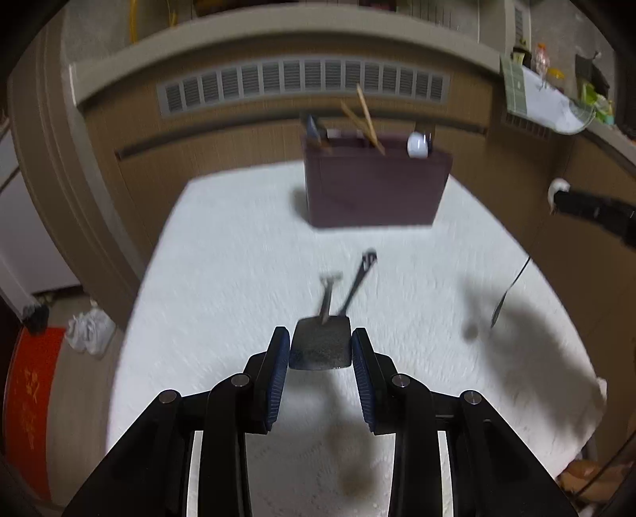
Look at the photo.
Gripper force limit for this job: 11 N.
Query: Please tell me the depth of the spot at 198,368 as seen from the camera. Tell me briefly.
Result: 0.176 meters.
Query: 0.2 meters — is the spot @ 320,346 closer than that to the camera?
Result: Yes
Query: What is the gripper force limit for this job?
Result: The gripper force limit is 11 N.
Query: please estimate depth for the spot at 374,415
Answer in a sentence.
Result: The depth is 0.067 meters.
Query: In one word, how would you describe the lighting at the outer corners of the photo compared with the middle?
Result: Darker
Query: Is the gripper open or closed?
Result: It is open.
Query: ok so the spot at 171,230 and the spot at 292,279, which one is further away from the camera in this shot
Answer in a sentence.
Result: The spot at 171,230, it's more distant.
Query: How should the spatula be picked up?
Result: Grip it firmly by its handle and lift it slowly so it doesn't twist or slip.
